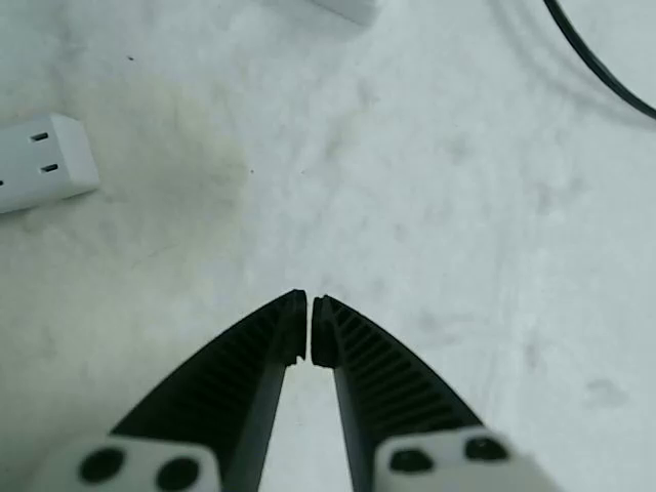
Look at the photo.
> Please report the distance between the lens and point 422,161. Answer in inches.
Roughly 8.0 in
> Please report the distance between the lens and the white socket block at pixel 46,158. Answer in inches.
Roughly 6.8 in
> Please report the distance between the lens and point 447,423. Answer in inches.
Roughly 3.4 in
